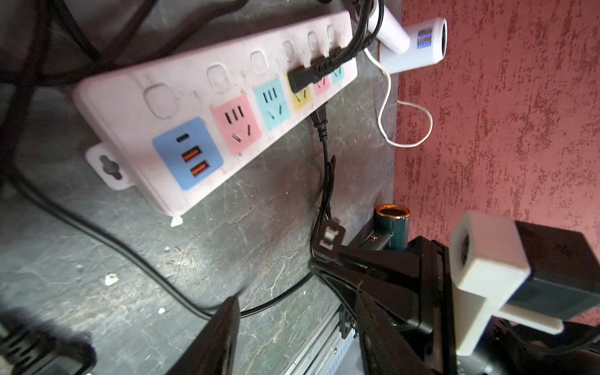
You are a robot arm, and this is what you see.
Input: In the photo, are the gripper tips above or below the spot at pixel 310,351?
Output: The gripper tips appear above the spot at pixel 310,351 in the photo.
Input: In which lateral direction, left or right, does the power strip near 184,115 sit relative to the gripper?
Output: I'm going with left.
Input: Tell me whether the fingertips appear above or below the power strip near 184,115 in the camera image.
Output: The fingertips appear below the power strip near 184,115 in the camera image.
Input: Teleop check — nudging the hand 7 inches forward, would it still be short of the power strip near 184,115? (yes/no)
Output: No.
